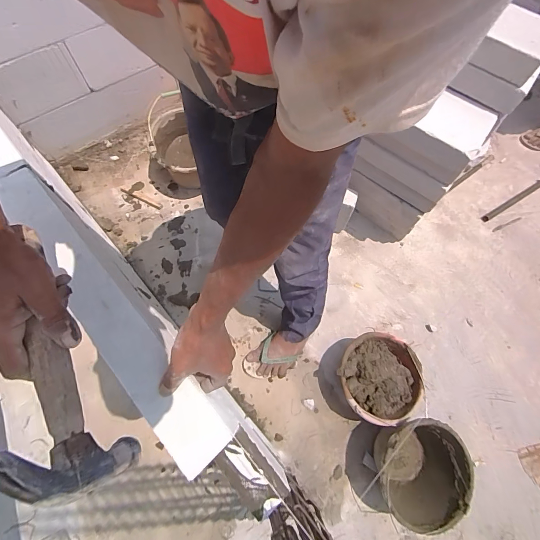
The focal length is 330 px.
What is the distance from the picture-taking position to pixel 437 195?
953 millimetres

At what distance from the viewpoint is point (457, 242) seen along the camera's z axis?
4.132ft

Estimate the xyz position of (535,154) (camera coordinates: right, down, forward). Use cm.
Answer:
(120.0, -52.3, 138.7)

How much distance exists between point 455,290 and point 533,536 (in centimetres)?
69.1

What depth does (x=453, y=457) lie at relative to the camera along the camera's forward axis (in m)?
0.918

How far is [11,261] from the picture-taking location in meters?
0.322

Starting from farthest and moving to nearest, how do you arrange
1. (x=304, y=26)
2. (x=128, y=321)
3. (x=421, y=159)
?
(x=421, y=159) > (x=128, y=321) > (x=304, y=26)

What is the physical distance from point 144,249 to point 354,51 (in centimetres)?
119.3

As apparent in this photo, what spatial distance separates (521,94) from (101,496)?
152.6cm

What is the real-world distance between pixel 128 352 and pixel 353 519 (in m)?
0.853

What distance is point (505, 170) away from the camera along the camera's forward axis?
1.372 m

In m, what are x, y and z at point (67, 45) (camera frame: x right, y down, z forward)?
(-0.630, -0.702, 0.989)

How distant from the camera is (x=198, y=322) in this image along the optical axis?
17.35 inches

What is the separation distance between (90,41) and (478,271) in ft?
5.095

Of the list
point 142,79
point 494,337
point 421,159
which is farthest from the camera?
point 142,79

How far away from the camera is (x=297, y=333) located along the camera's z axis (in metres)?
1.024

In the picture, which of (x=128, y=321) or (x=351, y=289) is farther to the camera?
(x=351, y=289)

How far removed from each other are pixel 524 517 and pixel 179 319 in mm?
1151

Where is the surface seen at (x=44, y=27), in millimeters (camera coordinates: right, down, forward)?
(-648, -703, 914)

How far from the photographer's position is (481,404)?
105.8 cm

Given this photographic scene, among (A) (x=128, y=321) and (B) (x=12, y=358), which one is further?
(A) (x=128, y=321)

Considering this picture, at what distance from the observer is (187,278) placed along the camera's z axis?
119.8 cm

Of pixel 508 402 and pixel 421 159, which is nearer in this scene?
pixel 421 159
